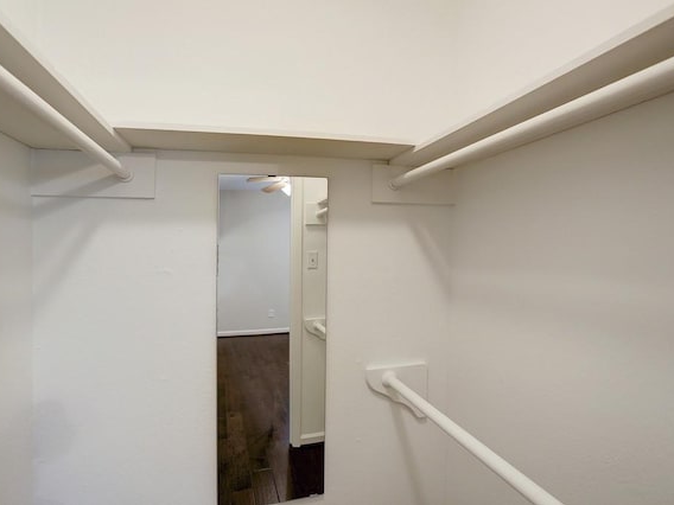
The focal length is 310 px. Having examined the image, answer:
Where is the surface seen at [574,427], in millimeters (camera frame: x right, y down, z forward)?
(509, 376, 679)

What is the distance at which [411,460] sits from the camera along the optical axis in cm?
105

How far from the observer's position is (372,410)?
1016mm

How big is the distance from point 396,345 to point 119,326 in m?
0.84

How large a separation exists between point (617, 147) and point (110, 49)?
1.23m

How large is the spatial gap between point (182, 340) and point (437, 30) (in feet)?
4.28

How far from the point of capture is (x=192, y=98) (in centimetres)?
86

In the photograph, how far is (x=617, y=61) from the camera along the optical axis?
46 centimetres

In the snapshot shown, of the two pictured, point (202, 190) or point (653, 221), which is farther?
point (202, 190)

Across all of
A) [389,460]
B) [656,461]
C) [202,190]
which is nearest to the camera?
[656,461]

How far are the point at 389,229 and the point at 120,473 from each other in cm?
106

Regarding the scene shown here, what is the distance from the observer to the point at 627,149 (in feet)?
1.97

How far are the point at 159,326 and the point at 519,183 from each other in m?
1.06

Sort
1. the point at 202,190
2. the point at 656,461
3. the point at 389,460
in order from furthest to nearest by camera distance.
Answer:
the point at 389,460, the point at 202,190, the point at 656,461

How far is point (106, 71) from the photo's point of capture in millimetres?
813

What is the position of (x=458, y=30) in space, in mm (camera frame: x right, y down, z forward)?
(417, -767, 1076)

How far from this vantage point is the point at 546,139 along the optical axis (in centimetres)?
75

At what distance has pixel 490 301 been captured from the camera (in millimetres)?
916

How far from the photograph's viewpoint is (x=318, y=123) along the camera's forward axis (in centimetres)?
95

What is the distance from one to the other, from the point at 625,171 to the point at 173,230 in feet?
3.43

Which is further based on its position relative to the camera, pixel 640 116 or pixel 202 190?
pixel 202 190

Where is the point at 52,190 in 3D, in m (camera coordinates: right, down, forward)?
(-0.74, -0.16, 0.77)
